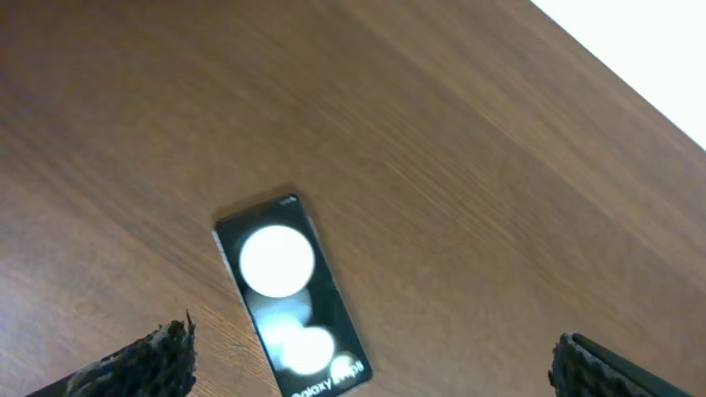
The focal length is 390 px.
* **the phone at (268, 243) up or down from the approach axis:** down
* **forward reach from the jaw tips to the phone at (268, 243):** 7.6 in
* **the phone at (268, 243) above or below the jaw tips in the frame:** above
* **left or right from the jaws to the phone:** left
